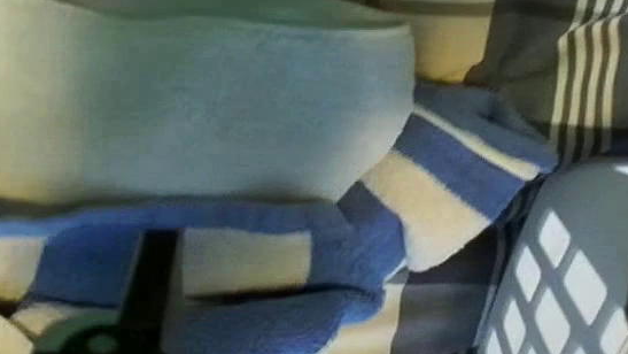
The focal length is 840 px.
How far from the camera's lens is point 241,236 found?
16.41 inches

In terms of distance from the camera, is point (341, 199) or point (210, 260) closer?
point (210, 260)

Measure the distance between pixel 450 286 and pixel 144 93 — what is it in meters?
0.291

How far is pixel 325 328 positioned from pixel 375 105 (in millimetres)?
115

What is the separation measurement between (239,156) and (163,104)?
0.046 m

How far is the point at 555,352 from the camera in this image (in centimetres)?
47.7

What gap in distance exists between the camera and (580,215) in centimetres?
50.9

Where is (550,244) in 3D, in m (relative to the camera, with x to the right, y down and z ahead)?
(0.144, 0.041, 0.531)

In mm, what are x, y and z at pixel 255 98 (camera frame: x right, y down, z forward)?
(-29, -39, 411)

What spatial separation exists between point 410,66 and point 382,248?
0.106m

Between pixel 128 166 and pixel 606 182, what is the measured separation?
0.291m

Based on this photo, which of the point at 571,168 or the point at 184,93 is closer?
the point at 184,93

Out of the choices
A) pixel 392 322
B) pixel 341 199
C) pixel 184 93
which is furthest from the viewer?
pixel 392 322

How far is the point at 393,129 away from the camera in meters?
0.440

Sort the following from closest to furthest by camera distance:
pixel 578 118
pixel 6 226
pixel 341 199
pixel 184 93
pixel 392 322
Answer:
pixel 6 226 < pixel 184 93 < pixel 341 199 < pixel 578 118 < pixel 392 322

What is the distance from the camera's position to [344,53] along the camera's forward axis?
0.421 meters

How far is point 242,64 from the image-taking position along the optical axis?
16.04 inches

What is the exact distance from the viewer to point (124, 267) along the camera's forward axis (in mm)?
406

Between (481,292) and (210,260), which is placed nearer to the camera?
(210,260)

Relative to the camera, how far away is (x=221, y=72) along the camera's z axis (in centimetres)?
40.3

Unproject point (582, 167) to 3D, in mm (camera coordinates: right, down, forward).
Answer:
(170, -7, 551)

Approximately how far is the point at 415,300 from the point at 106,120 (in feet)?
0.947

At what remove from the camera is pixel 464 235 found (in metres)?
0.491
